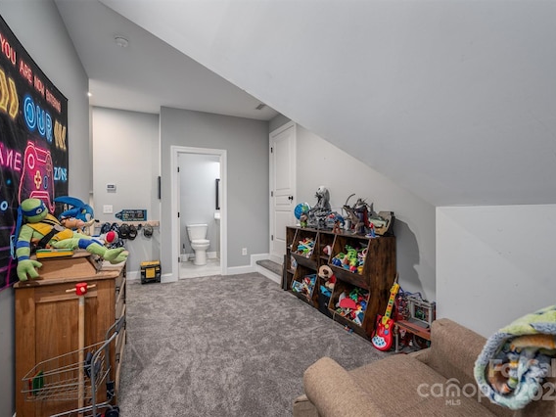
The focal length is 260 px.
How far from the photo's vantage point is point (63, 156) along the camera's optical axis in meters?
2.13

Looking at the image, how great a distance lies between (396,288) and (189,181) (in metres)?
4.93

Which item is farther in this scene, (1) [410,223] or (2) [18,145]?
(1) [410,223]

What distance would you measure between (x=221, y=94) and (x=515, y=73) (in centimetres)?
352

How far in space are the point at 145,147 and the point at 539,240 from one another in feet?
16.1

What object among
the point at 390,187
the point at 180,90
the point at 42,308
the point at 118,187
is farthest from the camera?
the point at 118,187

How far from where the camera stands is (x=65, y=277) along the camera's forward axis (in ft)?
4.60

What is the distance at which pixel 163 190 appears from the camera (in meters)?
4.21

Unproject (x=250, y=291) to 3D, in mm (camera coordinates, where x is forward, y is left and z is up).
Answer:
(3668, 395, -1167)

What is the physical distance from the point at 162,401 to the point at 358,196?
250 cm

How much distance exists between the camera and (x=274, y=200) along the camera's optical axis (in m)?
4.78

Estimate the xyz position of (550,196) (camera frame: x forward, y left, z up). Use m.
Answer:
(1.12, -1.16, 0.05)

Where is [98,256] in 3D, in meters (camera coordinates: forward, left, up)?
(1.62, 1.12, -0.30)

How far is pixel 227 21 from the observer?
4.59 feet

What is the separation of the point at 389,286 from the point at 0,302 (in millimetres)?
2640

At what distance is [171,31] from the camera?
1.79 meters

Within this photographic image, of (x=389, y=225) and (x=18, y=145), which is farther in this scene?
(x=389, y=225)

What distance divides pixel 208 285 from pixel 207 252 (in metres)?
2.27

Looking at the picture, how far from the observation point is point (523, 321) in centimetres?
57

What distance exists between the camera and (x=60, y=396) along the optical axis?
55.5 inches

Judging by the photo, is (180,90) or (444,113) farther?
(180,90)

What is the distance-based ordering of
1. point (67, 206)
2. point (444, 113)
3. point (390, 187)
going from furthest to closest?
point (390, 187), point (67, 206), point (444, 113)

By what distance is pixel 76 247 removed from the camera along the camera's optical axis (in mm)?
1471
